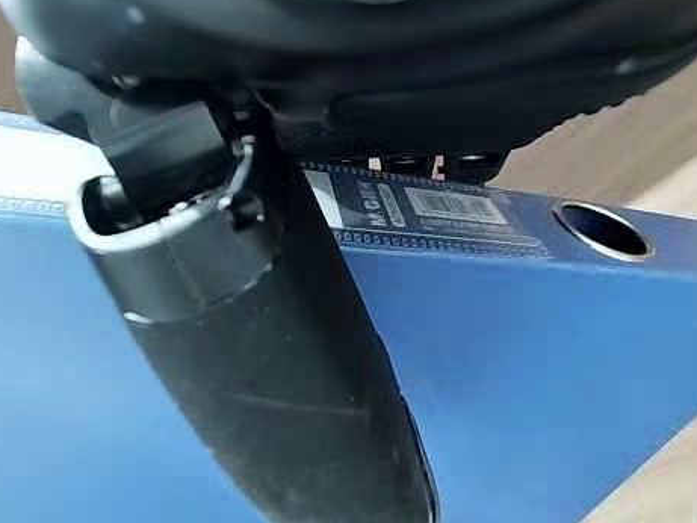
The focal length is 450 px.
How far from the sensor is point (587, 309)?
11.0cm

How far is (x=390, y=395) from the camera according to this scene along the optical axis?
0.246 feet

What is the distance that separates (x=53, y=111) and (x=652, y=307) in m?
0.129

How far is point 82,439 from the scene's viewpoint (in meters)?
0.112

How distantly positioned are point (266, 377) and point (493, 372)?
7.0cm

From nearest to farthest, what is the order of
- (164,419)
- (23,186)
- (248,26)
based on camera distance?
1. (248,26)
2. (23,186)
3. (164,419)

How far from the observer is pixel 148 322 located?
0.203ft

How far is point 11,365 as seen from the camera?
3.90 inches

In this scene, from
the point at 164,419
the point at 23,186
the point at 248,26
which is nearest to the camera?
the point at 248,26

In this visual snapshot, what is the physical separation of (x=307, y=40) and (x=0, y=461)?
130mm

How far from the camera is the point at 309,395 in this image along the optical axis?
68 millimetres

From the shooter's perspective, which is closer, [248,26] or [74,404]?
[248,26]

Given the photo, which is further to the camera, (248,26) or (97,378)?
(97,378)

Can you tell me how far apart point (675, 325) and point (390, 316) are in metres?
0.077

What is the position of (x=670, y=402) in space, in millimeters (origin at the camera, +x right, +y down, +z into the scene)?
(95, 42, 133)

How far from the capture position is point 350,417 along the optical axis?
0.070 m

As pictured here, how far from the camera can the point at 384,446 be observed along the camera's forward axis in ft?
0.242

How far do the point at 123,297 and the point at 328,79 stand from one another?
0.039 meters

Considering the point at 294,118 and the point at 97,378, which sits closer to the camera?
the point at 294,118

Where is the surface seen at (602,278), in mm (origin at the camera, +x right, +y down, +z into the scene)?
(59, 4, 106)

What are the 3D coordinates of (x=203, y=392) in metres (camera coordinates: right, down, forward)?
(-0.022, 0.019, 0.067)

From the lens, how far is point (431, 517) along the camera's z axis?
0.085 metres

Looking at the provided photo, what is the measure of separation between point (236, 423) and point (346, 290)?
2.7 centimetres
